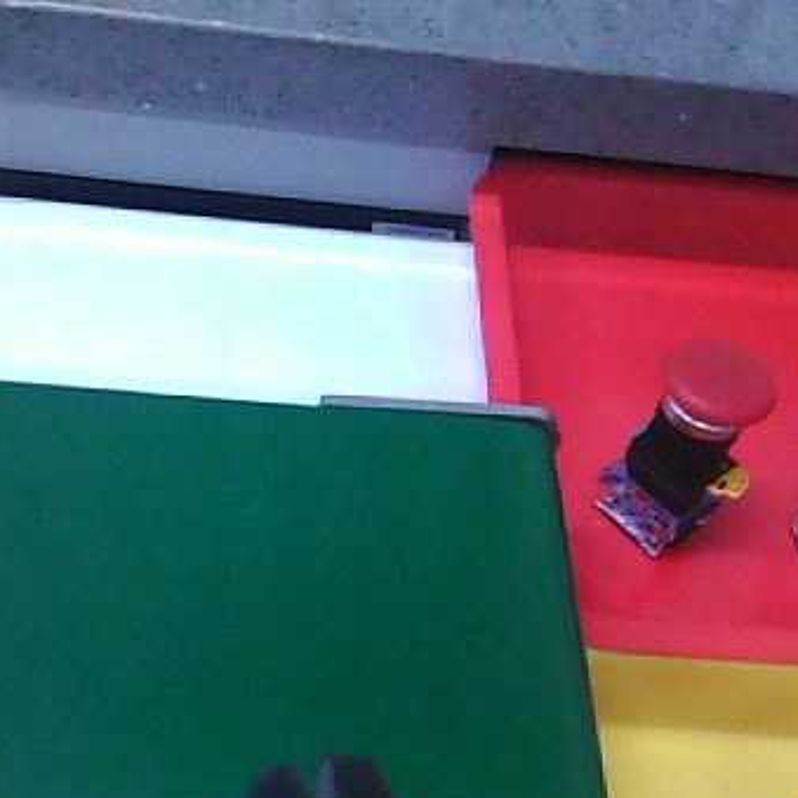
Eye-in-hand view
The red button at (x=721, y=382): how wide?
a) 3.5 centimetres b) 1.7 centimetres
a
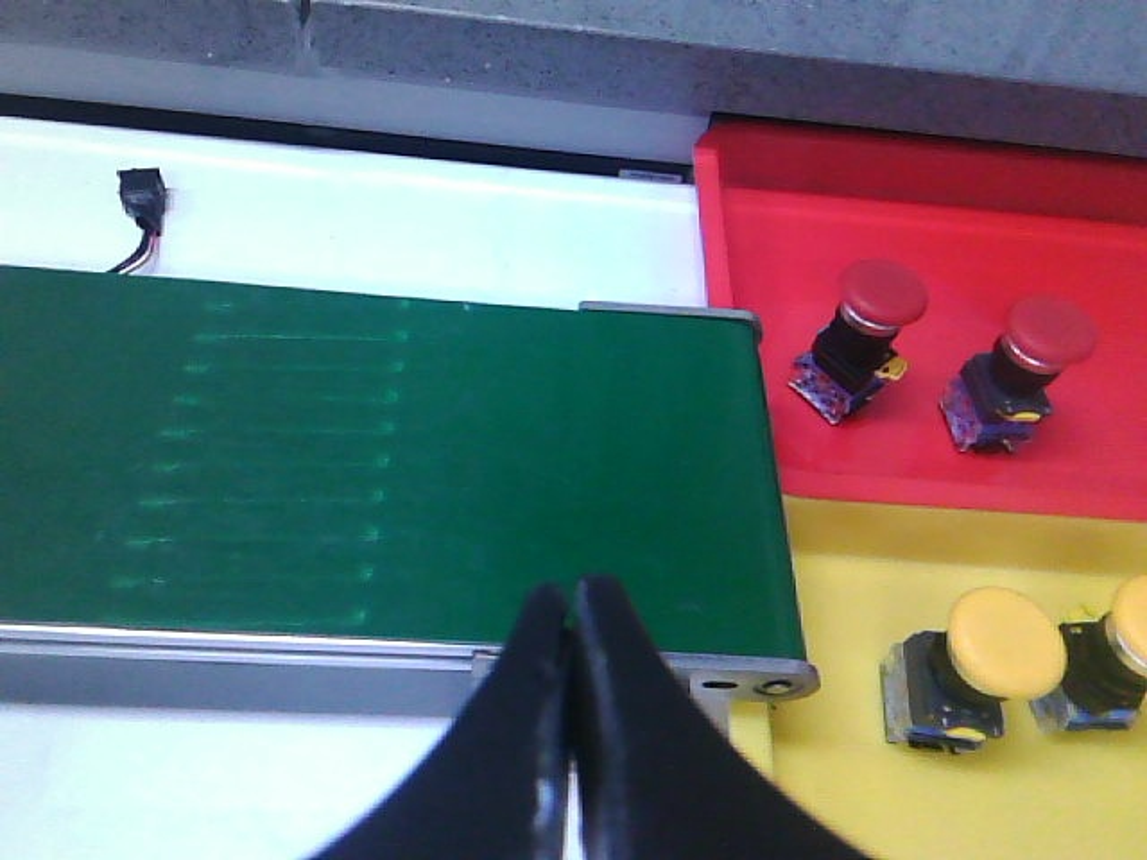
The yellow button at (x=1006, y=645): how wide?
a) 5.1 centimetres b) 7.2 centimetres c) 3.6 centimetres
c
